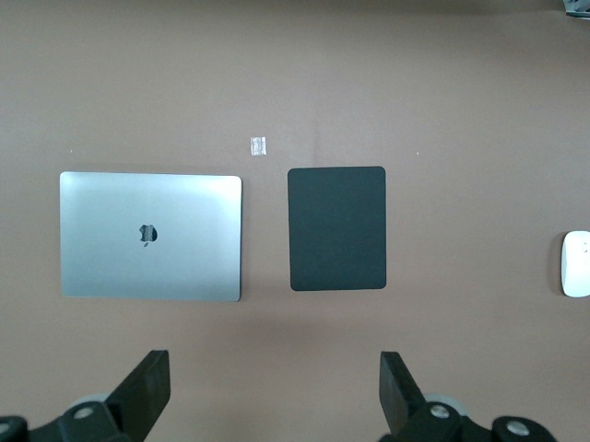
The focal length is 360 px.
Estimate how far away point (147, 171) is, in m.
0.594
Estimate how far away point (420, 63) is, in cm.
57.9
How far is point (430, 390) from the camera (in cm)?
61.8
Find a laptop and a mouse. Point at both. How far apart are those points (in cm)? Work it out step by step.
Laptop: pixel (149, 236), depth ≈ 59.2 cm
Mouse: pixel (575, 263), depth ≈ 59.1 cm
Gap in the image plane ≈ 71.1 cm
Depth gap = 59.2 - 59.1 = 0.1 cm
Total distance = sqrt(gap in the image plane^2 + depth gap^2) = sqrt(71.1^2 + 0.1^2) = 71.1 cm
